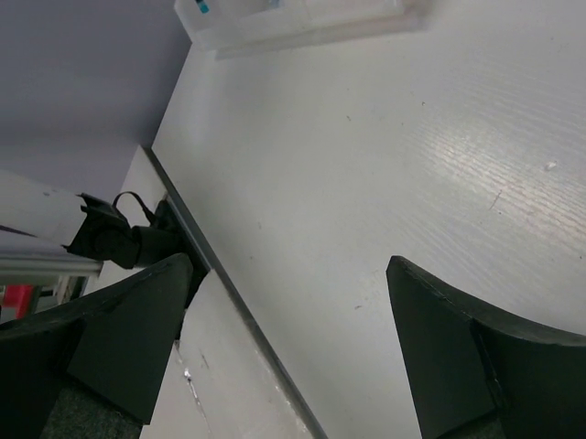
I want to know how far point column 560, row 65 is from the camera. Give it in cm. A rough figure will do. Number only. 23
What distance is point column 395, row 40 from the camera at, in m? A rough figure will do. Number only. 0.32
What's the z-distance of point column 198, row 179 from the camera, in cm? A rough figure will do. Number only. 55
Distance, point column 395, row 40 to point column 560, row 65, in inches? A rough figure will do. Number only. 5
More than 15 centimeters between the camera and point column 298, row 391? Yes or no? yes
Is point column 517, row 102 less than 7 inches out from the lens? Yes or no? no
